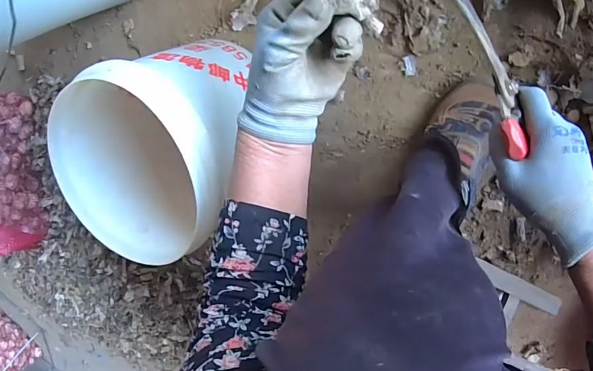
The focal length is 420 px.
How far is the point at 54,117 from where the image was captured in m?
0.45

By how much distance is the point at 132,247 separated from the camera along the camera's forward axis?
0.53 metres

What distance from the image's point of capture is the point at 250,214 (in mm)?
337

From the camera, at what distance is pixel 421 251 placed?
0.21m

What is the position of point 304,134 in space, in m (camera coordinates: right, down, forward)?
(0.006, -0.043, 0.346)

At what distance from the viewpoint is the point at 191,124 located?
15.81 inches

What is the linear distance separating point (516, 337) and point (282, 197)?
0.55 m

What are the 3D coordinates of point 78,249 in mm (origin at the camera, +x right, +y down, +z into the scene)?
(-552, 142, 936)

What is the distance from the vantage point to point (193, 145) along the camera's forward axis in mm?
402

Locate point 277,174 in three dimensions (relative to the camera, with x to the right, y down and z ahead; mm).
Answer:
(-16, -9, 340)

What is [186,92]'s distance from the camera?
0.42m

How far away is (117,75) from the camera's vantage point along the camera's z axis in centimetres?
39.1

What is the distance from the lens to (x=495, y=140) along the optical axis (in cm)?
30.8
